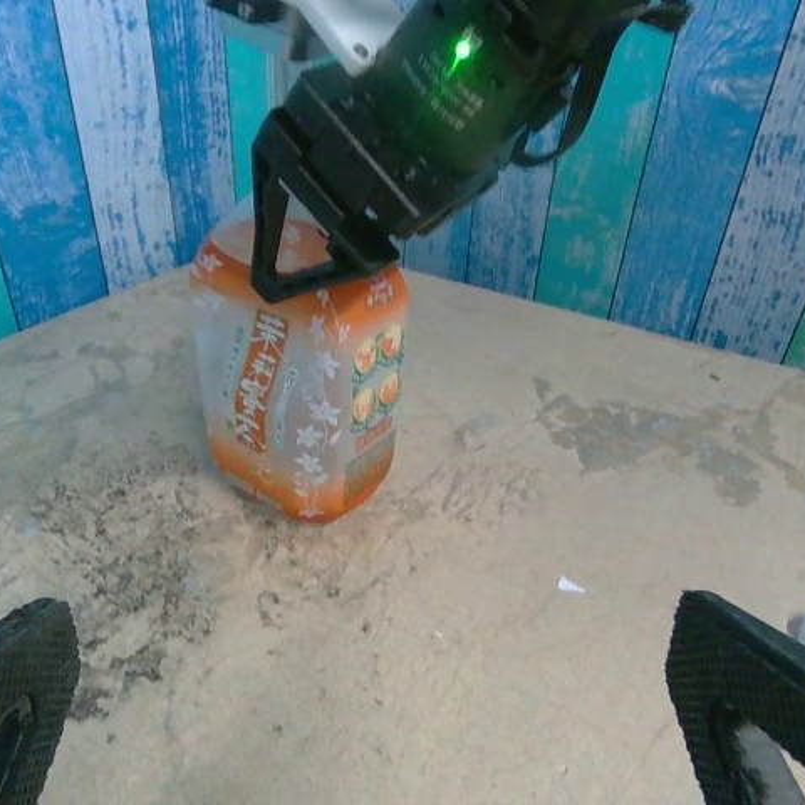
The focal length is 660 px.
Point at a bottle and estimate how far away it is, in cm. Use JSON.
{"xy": [302, 369], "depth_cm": 30.1}
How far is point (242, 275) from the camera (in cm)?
30.5
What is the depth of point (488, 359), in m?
0.535
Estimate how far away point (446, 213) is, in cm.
23.6
